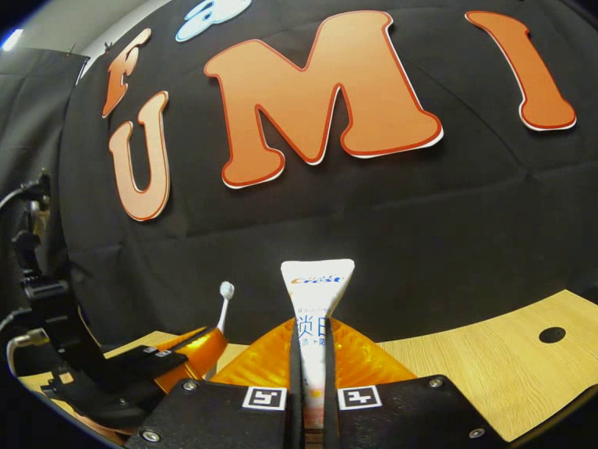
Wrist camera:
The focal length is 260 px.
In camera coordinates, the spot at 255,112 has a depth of 14.4 inches.
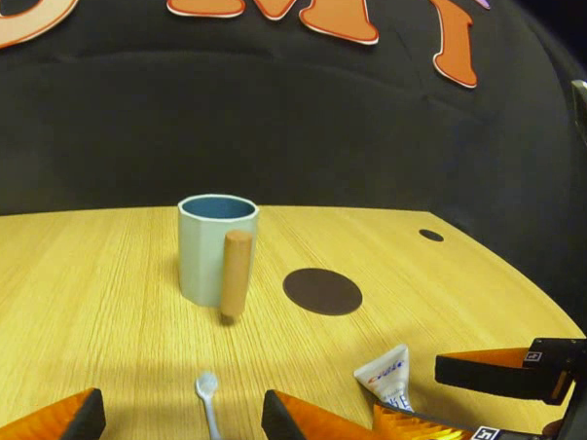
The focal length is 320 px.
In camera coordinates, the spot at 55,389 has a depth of 5.5 inches.
